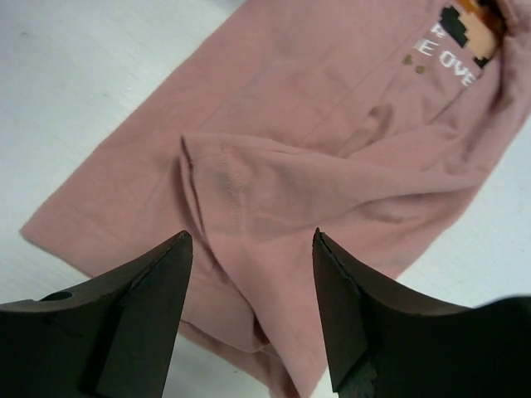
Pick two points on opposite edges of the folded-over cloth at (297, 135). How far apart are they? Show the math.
Actual span ≈ 21.9 cm
Endpoints: (195, 50), (428, 245)
Span in pixels = √((428 - 195)² + (245 - 50)²) = 304 px
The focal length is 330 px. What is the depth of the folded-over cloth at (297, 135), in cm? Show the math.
Distance = focal length · actual span / span in pixels = 330 · 21.9 / 304 = 23.8 cm
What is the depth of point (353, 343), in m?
0.083
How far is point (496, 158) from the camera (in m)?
0.256
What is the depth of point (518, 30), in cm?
29.0
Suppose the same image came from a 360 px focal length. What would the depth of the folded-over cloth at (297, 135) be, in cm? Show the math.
Distance = focal length · actual span / span in pixels = 360 · 21.9 / 304 = 25.9 cm
